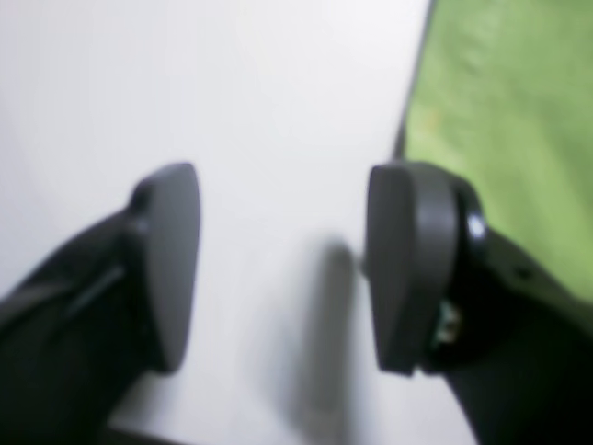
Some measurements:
**closest to cam between the surface at (503, 347) and the surface at (315, 405)?**
The surface at (503, 347).

**What depth does the camera see the surface at (279, 392) at? (in meters)**
Around 0.149 meters.

**how far away is the surface at (241, 133) from the camera in this shot
(in meters)**
Around 0.146 meters.

**Which one is more in the foreground, the surface at (444, 268) or the surface at (488, 160)?**
The surface at (444, 268).

**What is the depth value of the surface at (146, 295)? (in meters)**
Around 0.088 meters.

